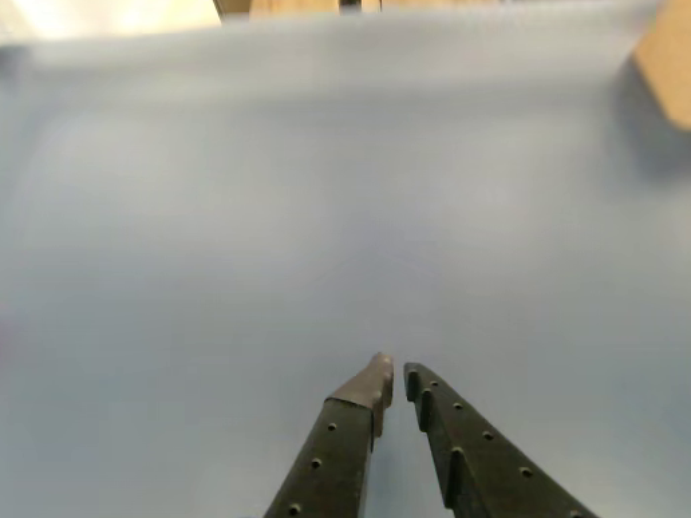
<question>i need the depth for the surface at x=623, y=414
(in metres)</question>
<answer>0.159</answer>
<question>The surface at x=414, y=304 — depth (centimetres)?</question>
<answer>18.9</answer>
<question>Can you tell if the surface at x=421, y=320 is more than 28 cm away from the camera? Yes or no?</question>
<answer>no</answer>
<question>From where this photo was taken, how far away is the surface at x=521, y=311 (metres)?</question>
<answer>0.182</answer>
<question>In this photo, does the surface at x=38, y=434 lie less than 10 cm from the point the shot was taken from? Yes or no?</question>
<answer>no</answer>
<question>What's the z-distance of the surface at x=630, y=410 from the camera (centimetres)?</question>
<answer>15.9</answer>
